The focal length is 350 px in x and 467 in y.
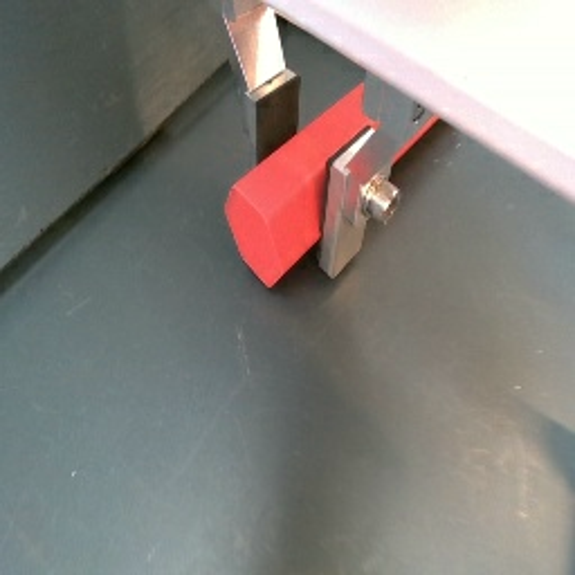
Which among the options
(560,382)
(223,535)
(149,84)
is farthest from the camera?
(149,84)

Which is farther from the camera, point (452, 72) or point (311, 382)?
point (311, 382)

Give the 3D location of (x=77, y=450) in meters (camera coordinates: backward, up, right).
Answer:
(-0.114, -0.039, -0.067)

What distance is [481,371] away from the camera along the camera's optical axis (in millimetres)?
126

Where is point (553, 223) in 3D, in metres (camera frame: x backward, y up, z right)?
(-0.159, 0.023, 0.125)

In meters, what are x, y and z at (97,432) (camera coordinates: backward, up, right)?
(-0.117, -0.036, -0.061)

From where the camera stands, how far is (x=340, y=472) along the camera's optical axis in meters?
0.111

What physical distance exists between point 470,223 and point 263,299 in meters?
0.098

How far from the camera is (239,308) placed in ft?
0.455

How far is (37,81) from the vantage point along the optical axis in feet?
0.477

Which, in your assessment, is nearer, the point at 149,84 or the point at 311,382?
the point at 311,382

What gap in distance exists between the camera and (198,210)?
6.40 inches

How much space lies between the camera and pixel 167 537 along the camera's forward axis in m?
0.103

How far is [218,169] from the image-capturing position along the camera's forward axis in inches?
6.90

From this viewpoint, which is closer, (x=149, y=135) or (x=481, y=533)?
(x=481, y=533)

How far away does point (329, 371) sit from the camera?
0.416 feet

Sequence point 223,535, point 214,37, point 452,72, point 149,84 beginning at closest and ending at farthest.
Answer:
1. point 452,72
2. point 223,535
3. point 149,84
4. point 214,37

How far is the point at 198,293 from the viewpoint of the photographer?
5.59 inches

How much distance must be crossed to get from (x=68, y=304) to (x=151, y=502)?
71mm

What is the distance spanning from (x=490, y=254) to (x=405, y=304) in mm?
46

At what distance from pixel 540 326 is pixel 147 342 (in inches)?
5.94

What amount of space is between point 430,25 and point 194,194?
0.401 feet

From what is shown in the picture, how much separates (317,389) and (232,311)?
4.0 cm
